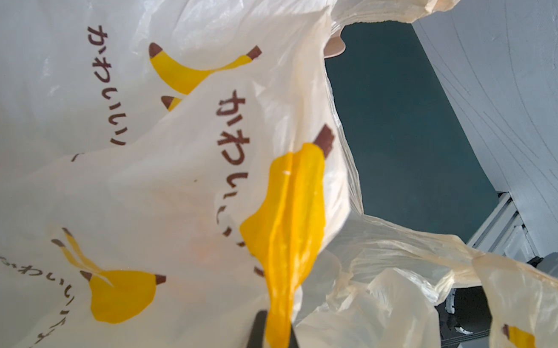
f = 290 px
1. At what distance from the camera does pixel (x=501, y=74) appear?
538 mm
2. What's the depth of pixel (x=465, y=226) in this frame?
514 mm
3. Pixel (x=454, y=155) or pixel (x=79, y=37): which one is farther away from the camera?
Pixel (x=454, y=155)
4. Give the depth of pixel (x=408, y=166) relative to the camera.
479 mm
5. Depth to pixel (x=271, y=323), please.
81 mm
